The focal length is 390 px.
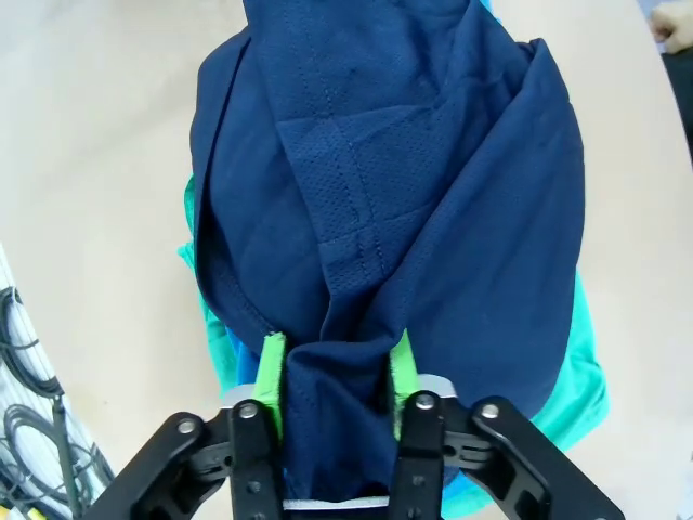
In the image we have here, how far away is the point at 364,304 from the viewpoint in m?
0.127

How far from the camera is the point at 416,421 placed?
0.098 m

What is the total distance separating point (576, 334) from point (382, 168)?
207 millimetres

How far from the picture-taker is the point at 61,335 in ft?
0.945

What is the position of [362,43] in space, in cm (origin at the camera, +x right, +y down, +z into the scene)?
(0.6, -8.1, 12.5)

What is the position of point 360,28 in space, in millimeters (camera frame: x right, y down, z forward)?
(5, -88, 125)

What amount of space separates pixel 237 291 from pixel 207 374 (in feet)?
0.545

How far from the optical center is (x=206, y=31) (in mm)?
225

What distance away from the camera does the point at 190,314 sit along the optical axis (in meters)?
0.273

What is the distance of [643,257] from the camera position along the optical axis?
24.1 cm

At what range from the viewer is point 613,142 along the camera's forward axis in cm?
22.4

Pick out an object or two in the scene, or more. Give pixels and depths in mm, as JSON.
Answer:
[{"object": "navy trousers", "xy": [410, 163], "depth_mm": 123}]

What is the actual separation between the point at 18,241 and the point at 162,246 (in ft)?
0.550

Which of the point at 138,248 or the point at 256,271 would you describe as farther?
the point at 138,248

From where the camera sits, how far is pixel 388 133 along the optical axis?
4.79 inches

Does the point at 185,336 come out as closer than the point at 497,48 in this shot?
No

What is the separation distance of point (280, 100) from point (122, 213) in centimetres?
19.9

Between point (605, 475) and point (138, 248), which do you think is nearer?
point (138, 248)
